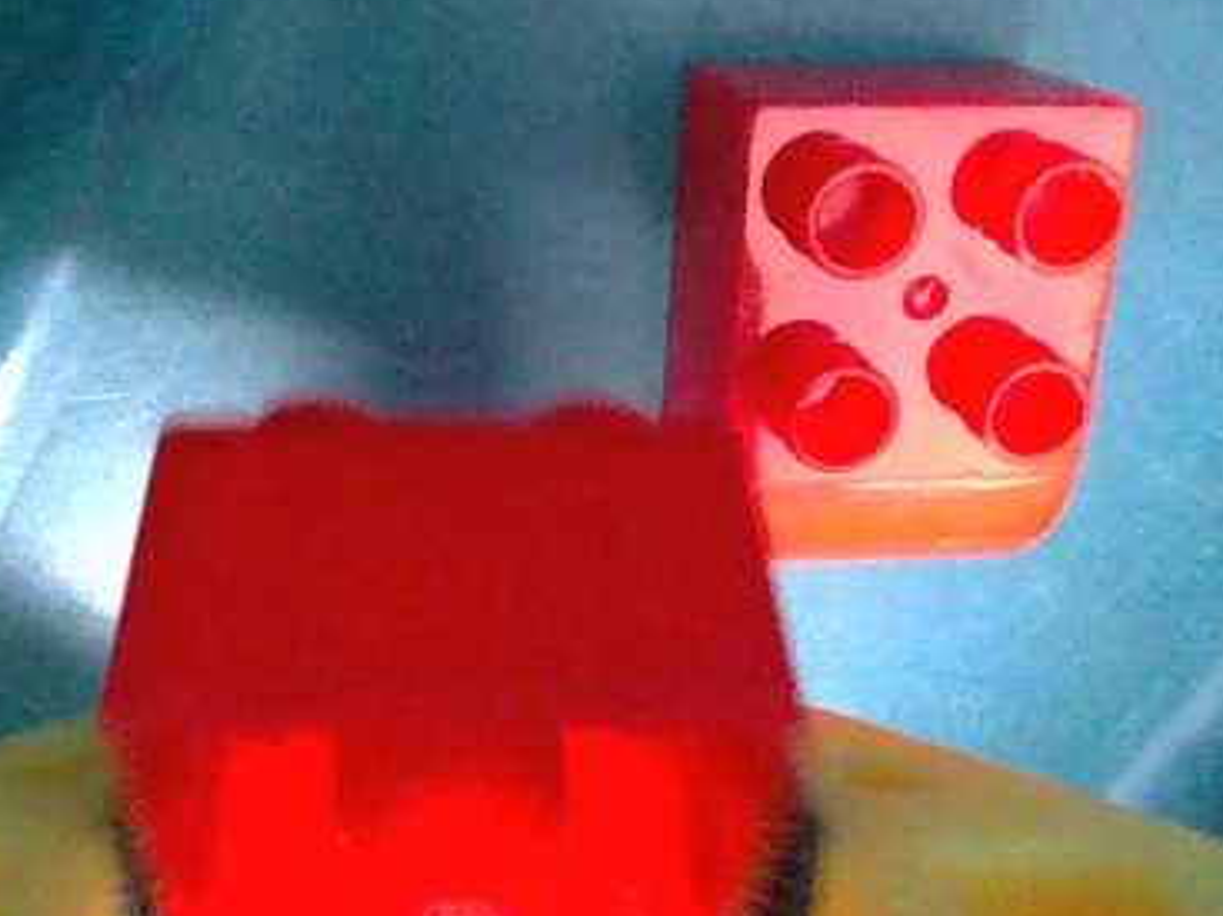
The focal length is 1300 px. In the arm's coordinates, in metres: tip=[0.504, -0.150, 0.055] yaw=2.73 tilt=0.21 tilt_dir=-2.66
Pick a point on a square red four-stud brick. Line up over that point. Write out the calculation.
Square red four-stud brick: pixel (914, 311)
Going straight down, the gripper lands at: (467, 767)
Offset right in the image ≈ 0.038 m
Offset up in the image ≈ 0.028 m
Image right, in the arm's axes = (cos(yaw), sin(yaw)) = (cos(2.73), sin(2.73)) = (-0.916, 0.400)
Image up, in the arm's axes = (-sin(yaw), cos(yaw)) = (-0.400, -0.916)
Move = offset right * image right + offset up * image up = 0.038 * (-0.916, 0.400) + 0.028 * (-0.400, -0.916) = (-0.046, -0.010) m
Goal = tip + move = (0.504, -0.150) + (-0.046, -0.010) = (0.458, -0.160) m
Length of the move = sqrt((-0.046)^2 + (-0.010)^2) = 0.047 m
Lined up already (within 0.02 m)? 0.047 >= 0.02, so no
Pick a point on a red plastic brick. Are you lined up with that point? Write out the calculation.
Red plastic brick: pixel (444, 631)
Going straight down, the gripper lands at: (467, 767)
Offset right in the image ≈ -0.003 m
Offset up in the image ≈ 0.023 m
Image right, in the arm's axes = (cos(yaw), sin(yaw)) = (cos(2.73), sin(2.73)) = (-0.916, 0.400)
Image up, in the arm's axes = (-sin(yaw), cos(yaw)) = (-0.400, -0.916)
Move = offset right * image right + offset up * image up = -0.003 * (-0.916, 0.400) + 0.023 * (-0.400, -0.916) = (-0.006, -0.022) m
Goal = tip + move = (0.504, -0.150) + (-0.006, -0.022) = (0.498, -0.172) m
Length of the move = sqrt((-0.006)^2 + (-0.022)^2) = 0.023 m
Lined up (within 0.02 m)? 0.023 >= 0.02, so no
